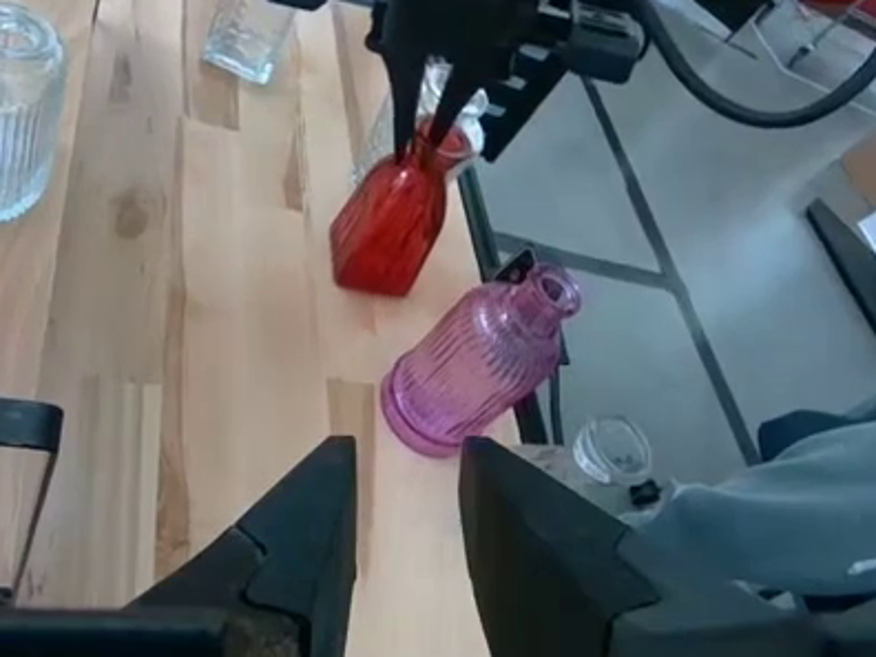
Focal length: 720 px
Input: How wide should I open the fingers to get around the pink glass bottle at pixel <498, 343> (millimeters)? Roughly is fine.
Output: 59 millimetres
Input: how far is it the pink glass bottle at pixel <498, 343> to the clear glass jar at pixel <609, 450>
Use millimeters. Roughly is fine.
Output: 72 millimetres
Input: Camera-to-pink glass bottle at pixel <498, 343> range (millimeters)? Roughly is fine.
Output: 356 millimetres
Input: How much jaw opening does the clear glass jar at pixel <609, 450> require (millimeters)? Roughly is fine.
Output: 36 millimetres
